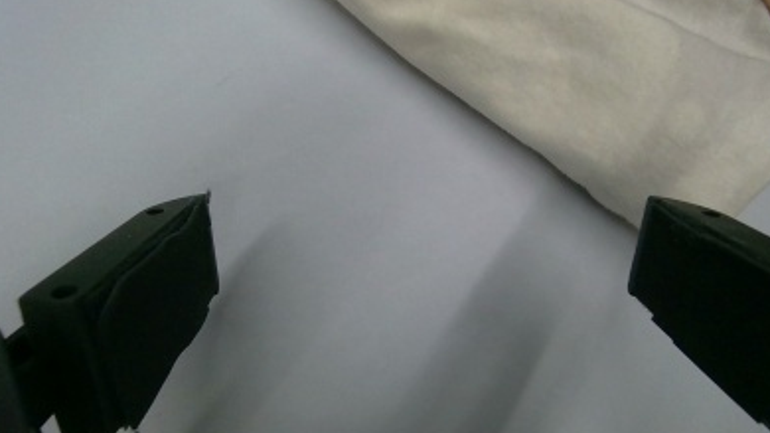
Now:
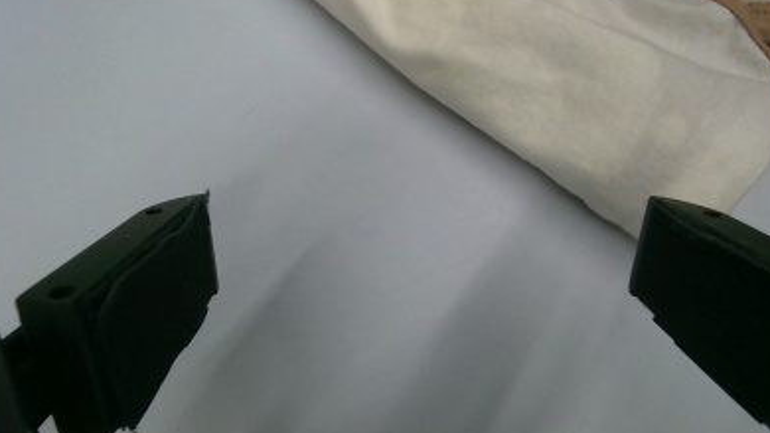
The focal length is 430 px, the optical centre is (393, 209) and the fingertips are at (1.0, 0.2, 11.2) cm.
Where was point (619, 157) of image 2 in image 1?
[628, 146]
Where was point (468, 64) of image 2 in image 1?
[467, 38]
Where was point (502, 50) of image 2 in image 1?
[504, 23]
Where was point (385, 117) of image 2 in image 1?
[374, 95]
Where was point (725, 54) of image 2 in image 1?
[743, 34]
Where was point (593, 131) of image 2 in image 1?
[601, 117]
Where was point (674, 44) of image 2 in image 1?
[689, 22]
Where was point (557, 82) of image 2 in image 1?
[564, 60]
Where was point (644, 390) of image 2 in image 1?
[645, 389]
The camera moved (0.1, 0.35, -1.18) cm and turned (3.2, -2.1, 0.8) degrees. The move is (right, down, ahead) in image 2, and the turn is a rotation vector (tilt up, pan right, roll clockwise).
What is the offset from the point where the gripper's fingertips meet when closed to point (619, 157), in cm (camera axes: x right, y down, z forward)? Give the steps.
Same point in image 1: (628, 146)
Lens distortion: small
Without the rotation = (628, 146) rotated by (-3.2, 2.1, -0.8) degrees = (646, 166)
Shift in x = 646 - 619 = 27 px
Pixels from centre = 646 - 393 = 253 px
Depth = (focal length × move right - pixels from centre × move ahead) / shift = (430 × 0.1 - 253 × (-1.18)) / 27 = (43 - (-298.54)) / 27 = 341.54 / 27 = 12.6 cm
Right of the camera = (x - centre x) × depth / focal length = (619 - 393) × 12.6 / 430 = 6.6 cm
Down from the camera = (y - centre y) × depth / focal length = (157 - 209) × 12.6 / 430 = -1.5 cm
From the fingertips = (right, down, depth) - fingertips = (6.6, -1.5, 12.6) - (1.0, 0.2, 11.2) = (5.6, -1.7, 1.4) cm
Between the fingers? no
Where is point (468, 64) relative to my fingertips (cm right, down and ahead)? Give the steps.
Same point in image 1: (467, 38)
Lens distortion: small
Without the rotation = (467, 38) rotated by (-3.2, 2.1, -0.8) degrees = (479, 63)
Shift in x = 479 - 468 = 11 px
Pixels from centre = 479 - 393 = 86 px
Depth = (focal length × move right - pixels from centre × move ahead) / shift = (430 × 0.1 - 86 × (-1.18)) / 11 = (43 - (-101.48)) / 11 = 144.48 / 11 = 13.1 cm
Right of the camera = (x - centre x) × depth / focal length = (468 - 393) × 13.1 / 430 = 2.3 cm
Down from the camera = (y - centre y) × depth / focal length = (64 - 209) × 13.1 / 430 = -4.4 cm
From the fingertips = (right, down, depth) - fingertips = (2.3, -4.4, 13.1) - (1.0, 0.2, 11.2) = (1.3, -4.6, 1.9) cm
Between the fingers? no
